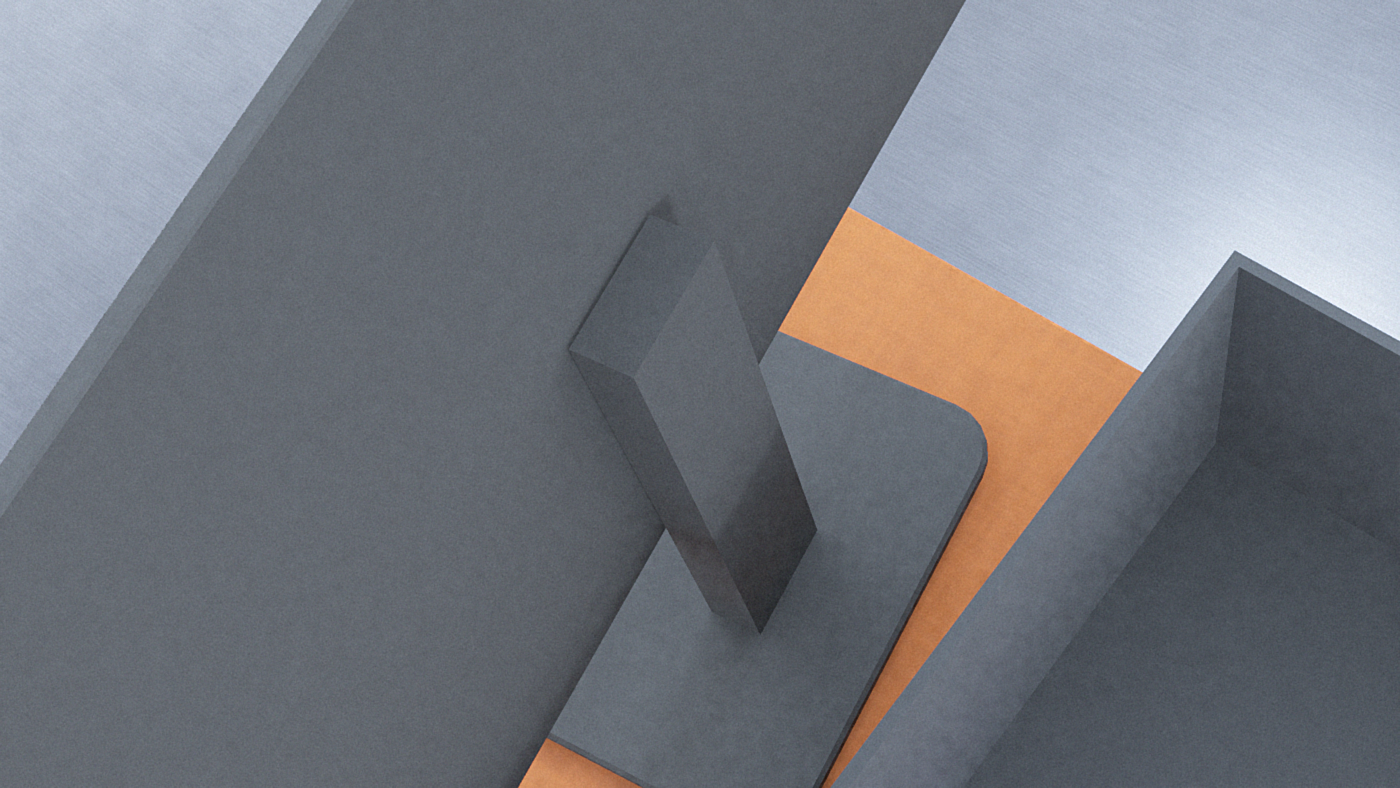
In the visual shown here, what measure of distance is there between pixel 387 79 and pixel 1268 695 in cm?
50.9

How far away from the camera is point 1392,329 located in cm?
166.8

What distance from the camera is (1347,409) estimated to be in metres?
0.777

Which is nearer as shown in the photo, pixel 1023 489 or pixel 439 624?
pixel 439 624

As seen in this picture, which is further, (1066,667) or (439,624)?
(1066,667)

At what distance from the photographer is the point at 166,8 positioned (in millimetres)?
2056

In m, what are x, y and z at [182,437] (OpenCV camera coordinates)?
(-0.125, 0.010, 0.479)

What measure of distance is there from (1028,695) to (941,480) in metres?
0.106

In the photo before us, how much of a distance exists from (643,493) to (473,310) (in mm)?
195

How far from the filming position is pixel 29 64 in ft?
6.751

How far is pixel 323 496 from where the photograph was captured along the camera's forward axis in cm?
55.0

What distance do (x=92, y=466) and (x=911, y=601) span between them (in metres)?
0.490

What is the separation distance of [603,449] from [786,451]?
4.85 inches

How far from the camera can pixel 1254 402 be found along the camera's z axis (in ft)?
2.716

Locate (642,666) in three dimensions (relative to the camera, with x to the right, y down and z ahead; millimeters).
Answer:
(-26, 122, 887)

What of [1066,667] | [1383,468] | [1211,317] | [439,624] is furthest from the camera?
[1066,667]

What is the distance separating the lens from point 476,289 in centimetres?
58.2

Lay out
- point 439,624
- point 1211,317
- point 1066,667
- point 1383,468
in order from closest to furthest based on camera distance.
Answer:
1. point 439,624
2. point 1211,317
3. point 1383,468
4. point 1066,667

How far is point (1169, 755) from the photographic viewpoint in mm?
836

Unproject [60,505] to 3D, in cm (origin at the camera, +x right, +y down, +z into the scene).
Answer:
(-14.4, 2.5, 44.8)

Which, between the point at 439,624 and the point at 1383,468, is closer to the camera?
the point at 439,624

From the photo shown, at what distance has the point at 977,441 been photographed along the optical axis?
90.3 centimetres

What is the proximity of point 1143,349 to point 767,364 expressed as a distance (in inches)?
33.02
